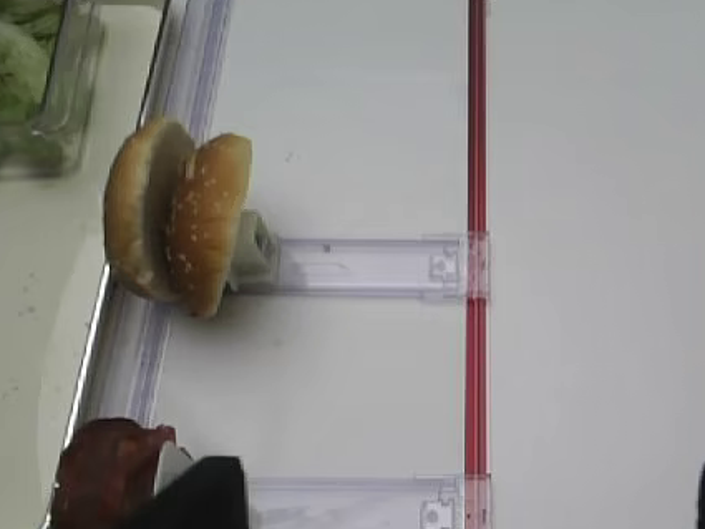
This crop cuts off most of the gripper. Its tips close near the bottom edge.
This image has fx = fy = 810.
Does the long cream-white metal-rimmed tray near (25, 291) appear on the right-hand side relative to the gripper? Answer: No.
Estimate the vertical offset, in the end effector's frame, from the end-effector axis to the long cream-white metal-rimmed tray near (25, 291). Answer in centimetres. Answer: down by 7.9
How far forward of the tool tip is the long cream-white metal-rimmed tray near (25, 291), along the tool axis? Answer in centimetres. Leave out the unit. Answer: 30.0
